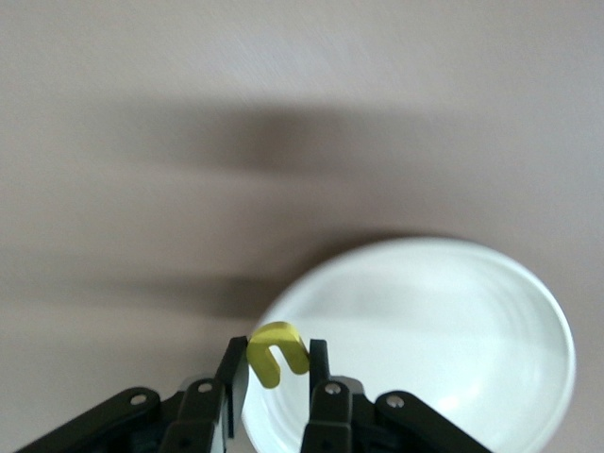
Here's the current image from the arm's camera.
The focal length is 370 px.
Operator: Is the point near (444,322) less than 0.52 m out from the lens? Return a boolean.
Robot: true
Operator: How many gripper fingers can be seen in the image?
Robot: Two gripper fingers.
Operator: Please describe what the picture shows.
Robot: A black gripper holds a small yellow arch-shaped object near a round white dish on a plain, pale surface.
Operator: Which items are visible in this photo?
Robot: A yellow curved object, a white dish and black gripper fingers.
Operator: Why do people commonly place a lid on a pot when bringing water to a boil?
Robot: A lid traps heat, so the water boils sooner.
